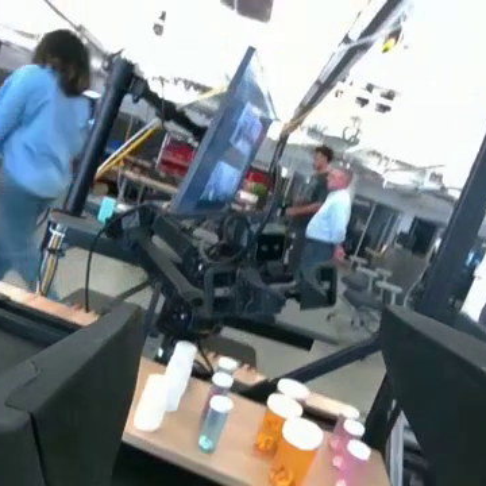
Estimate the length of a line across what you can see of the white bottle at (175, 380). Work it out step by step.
Real size ≈ 10.5 cm
Edges: (168, 411), (186, 341)
Apparent size = √((186 − 168)² + (411 − 341)²) = 72 px
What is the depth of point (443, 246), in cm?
67.8
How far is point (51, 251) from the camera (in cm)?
109.6
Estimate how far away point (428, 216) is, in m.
4.049
